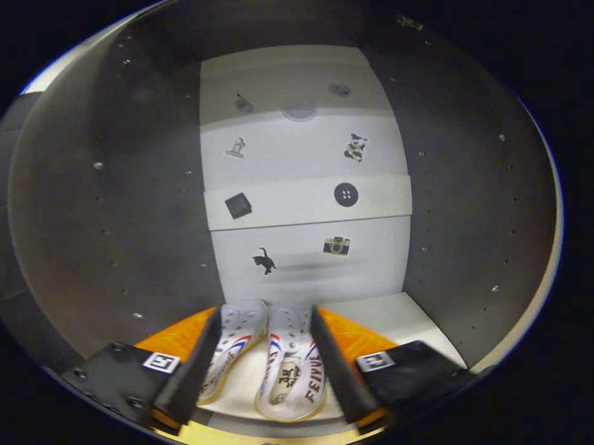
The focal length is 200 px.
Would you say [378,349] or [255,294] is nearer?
[378,349]

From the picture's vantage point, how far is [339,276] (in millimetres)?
323

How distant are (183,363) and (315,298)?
294mm

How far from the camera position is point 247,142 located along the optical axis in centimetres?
28.9

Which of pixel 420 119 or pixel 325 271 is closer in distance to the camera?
pixel 420 119

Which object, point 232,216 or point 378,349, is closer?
point 378,349

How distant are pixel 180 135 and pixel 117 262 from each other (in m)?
0.21

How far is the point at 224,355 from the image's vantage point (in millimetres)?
151

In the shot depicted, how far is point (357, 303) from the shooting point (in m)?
0.31

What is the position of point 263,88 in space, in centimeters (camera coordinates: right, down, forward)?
(-4.7, -26.6, 27.3)

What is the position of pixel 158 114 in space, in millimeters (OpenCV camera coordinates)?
(-162, -158, 169)

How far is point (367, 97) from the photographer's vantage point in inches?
10.82

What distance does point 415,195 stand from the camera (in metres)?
0.28

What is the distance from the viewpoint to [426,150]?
22.6 cm

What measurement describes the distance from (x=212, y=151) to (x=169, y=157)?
0.319 feet

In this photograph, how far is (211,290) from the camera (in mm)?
286

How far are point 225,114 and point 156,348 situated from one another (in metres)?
0.36

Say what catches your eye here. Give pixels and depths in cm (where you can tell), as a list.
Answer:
- black cat (265, 260): 31.7 cm
- white back panel (302, 185): 29.9 cm
- open shoe cabinet (463, 204)
